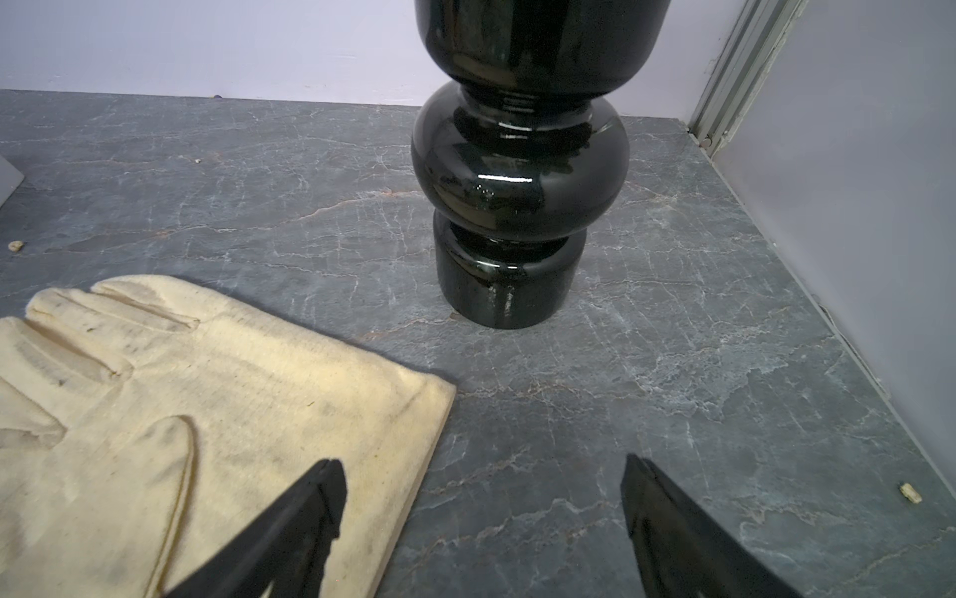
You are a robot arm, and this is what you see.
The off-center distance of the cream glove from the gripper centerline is 128 millimeters left.
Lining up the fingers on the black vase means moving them 15 millimeters right and 69 millimeters up.
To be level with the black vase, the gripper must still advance 78 millimeters.
